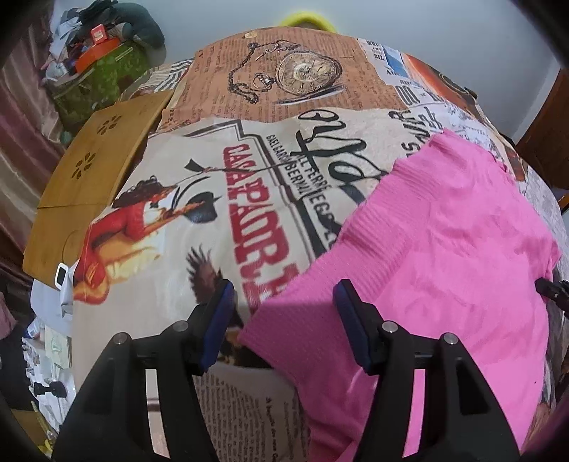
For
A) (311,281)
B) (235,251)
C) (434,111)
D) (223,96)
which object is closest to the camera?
(311,281)

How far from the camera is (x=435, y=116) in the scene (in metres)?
0.250

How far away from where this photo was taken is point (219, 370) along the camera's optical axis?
11.9cm

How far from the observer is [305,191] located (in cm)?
20.3

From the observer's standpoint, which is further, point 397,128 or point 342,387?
point 397,128

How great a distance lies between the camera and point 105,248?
0.496ft

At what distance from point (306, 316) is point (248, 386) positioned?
0.061 metres

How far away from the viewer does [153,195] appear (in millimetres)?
208

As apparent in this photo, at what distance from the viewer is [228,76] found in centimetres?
34.4

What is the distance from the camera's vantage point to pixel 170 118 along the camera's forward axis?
11.43 inches

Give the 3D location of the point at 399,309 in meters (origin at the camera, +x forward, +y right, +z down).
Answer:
(0.115, 0.071, 0.049)

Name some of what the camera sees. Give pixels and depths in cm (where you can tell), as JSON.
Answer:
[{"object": "pink knit garment", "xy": [444, 248], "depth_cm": 13.8}, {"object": "green cloth", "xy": [99, 71]}, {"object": "newspaper-print cloth", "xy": [199, 213], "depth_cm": 17.6}, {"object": "wooden board", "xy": [92, 170]}]

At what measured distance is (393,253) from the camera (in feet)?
0.418

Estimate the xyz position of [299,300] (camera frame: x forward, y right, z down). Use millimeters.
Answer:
(119, 8, 40)

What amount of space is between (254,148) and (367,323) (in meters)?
0.264

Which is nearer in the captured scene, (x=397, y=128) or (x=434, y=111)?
(x=397, y=128)

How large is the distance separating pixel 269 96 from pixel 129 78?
2.522ft

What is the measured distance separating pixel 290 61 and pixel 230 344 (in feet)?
1.556
